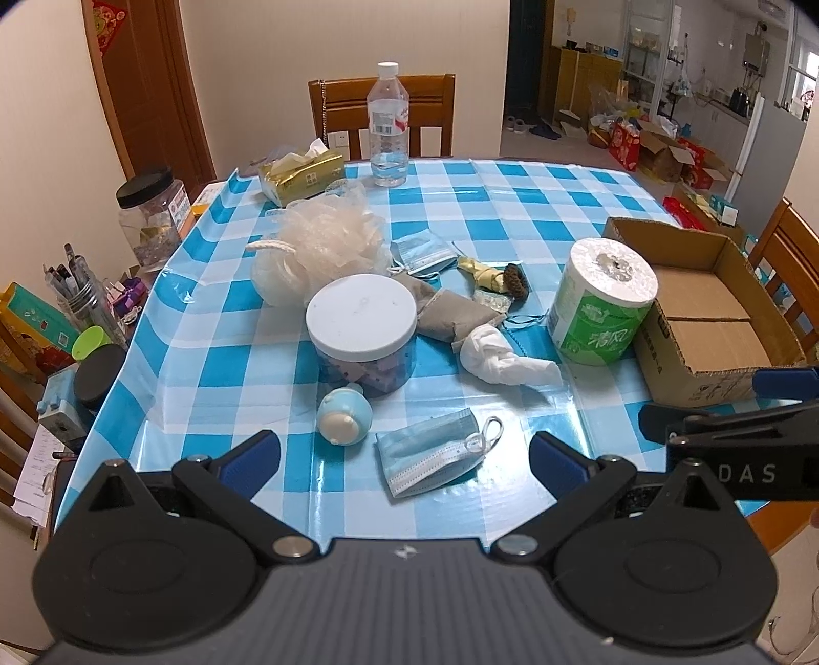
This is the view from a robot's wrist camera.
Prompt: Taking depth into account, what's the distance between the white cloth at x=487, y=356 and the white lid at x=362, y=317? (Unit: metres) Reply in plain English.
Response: From the white cloth at x=487, y=356 to the white lid at x=362, y=317 it is 0.121 meters.

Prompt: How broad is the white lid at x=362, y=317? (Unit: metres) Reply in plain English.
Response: The breadth of the white lid at x=362, y=317 is about 0.098 meters.

